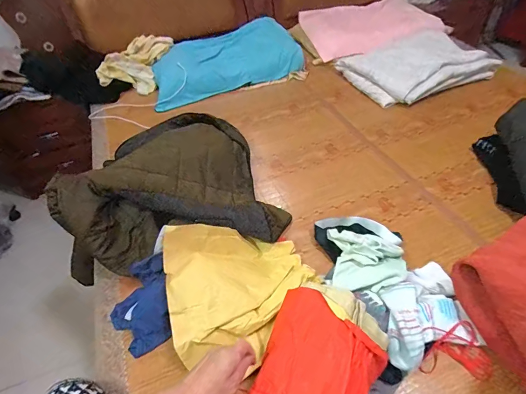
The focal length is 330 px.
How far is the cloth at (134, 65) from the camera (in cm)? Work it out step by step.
Edges: (99, 83), (172, 39)
True span ~ 37.4 cm
Span in pixels = sqrt((172 - 99)**2 + (83 - 39)**2) = 85 px
Distance = focal length * true span / span in pixels = 330 * 37.4 / 85 = 145.2 cm
